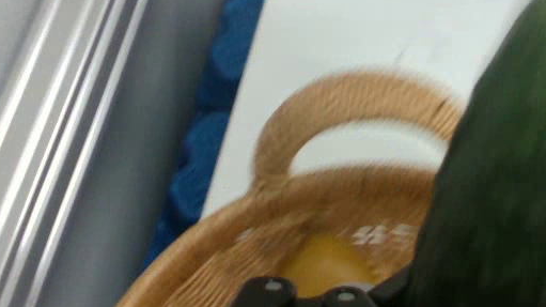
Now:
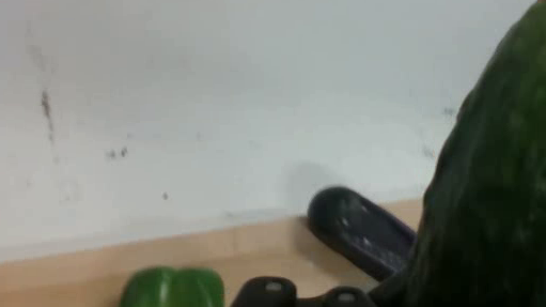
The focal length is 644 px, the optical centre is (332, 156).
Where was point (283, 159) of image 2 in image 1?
out of view
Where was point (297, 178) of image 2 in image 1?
out of view
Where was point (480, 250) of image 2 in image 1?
on the gripper
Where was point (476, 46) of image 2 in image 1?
out of view
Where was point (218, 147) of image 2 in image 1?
out of view
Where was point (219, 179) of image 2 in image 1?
out of view
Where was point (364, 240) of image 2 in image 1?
out of view
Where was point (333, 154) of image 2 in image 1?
out of view
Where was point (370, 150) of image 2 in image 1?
out of view
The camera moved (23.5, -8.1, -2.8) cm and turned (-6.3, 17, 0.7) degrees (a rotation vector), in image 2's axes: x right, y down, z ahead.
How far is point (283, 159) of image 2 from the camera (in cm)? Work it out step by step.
In image 1: out of view, so can't triangulate
Estimated depth ≈ 48.1 cm
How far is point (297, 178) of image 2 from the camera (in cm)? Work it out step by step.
In image 1: out of view, so can't triangulate
Estimated depth ≈ 47.8 cm
